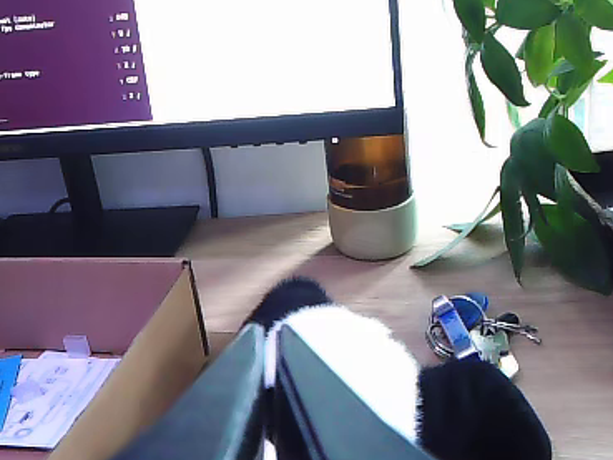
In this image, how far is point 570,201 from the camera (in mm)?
496

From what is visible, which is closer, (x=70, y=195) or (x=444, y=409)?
(x=444, y=409)

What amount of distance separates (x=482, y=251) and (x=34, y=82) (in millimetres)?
334

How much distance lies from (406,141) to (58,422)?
0.959 feet

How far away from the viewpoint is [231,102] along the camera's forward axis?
1.568 ft

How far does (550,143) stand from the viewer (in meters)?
0.485

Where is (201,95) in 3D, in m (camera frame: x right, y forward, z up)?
(-0.067, 0.479, 0.087)

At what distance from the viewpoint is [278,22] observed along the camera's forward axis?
45.6 cm

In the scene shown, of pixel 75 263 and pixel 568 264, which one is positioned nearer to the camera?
pixel 75 263

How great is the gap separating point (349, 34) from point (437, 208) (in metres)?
0.216

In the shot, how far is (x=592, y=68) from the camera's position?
523mm

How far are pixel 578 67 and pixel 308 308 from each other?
275 mm

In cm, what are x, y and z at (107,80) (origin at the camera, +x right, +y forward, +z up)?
(-13.1, 48.4, 9.8)

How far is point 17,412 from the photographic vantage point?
0.423 m

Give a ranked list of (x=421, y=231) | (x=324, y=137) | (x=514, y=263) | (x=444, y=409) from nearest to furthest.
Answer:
(x=444, y=409) < (x=324, y=137) < (x=514, y=263) < (x=421, y=231)

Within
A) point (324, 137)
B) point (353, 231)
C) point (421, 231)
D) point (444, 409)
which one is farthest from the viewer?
point (421, 231)

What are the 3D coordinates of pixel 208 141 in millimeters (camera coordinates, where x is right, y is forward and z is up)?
(-64, 489, 58)

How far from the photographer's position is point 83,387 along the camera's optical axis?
0.439 m

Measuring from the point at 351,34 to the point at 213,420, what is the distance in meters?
0.386

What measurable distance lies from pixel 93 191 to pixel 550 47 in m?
0.378

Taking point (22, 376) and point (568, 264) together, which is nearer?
point (22, 376)

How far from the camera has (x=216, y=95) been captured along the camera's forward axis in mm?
478

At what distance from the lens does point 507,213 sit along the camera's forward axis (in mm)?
515
